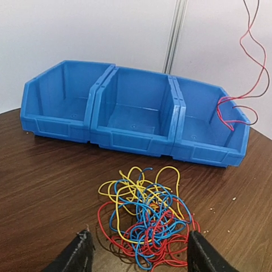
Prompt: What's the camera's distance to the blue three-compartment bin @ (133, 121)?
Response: About 0.479 metres

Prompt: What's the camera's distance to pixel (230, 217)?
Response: About 0.275 metres

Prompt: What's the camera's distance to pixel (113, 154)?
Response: About 0.370 metres

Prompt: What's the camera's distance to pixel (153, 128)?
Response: About 0.467 metres

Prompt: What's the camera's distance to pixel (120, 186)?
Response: About 0.308 metres

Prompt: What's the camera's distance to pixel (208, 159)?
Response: About 0.353 metres

